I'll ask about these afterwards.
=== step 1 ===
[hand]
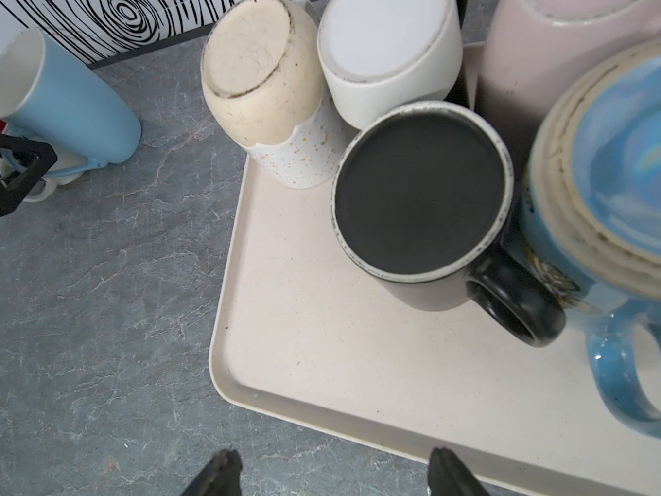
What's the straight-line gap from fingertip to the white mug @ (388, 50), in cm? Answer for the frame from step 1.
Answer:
From the end effector fingertips to the white mug @ (388, 50) it is 16.6 cm.
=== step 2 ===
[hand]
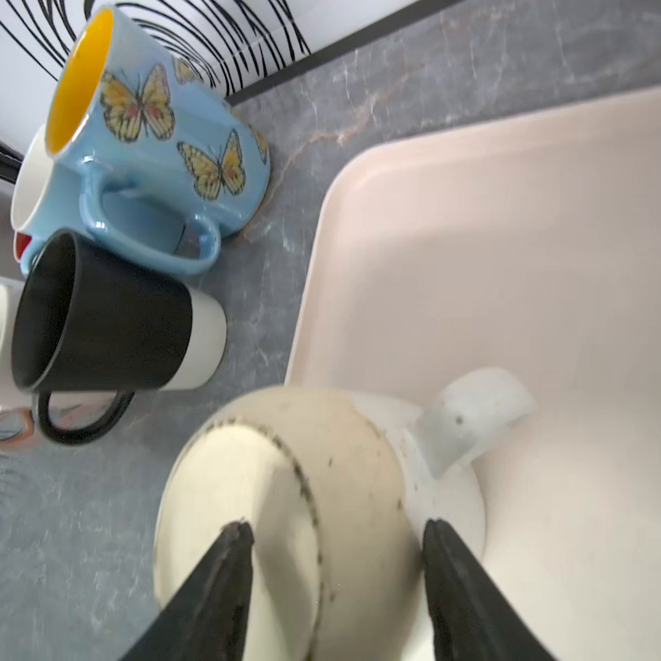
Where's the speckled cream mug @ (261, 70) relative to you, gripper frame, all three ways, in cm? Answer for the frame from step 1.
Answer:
Measured from the fingertips in the gripper frame, the speckled cream mug @ (261, 70) lies 4.0 cm left, 10.4 cm up and 16.1 cm forward.
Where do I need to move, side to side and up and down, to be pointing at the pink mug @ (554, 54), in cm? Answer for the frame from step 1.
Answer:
The lateral and vertical move bringing the gripper in line with the pink mug @ (554, 54) is 9.4 cm right and 10.5 cm up.
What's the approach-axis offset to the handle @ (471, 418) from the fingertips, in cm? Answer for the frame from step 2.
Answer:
For the fingertips to be even with the handle @ (471, 418), the arm must advance 1.9 cm.
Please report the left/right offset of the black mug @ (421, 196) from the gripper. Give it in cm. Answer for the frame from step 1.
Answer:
For the fingers to line up with the black mug @ (421, 196), the hand should shift 4.0 cm right.
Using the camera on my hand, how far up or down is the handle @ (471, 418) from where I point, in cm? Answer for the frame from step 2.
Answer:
To bring the jaws onto the handle @ (471, 418) vertically in the wrist view, the gripper should travel 2.1 cm up.
